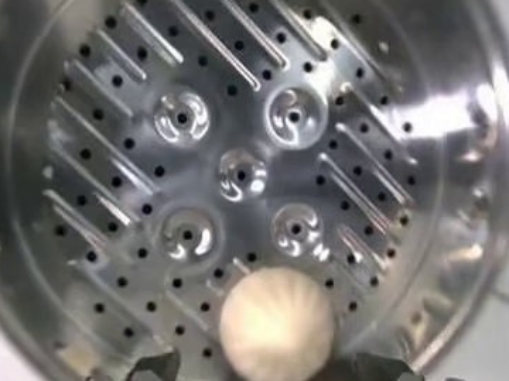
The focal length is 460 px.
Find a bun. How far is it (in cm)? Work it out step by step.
Location: (277, 323)
Edges: (218, 327), (334, 327)
Span in the image = 334 - 218 = 116 px
True span ~ 7.2 cm
Depth = focal length * true span / span in the image = 460 * 7.2 / 116 = 28.6 cm
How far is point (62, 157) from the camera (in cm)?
28.2
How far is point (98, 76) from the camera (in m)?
0.277
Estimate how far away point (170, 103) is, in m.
0.288
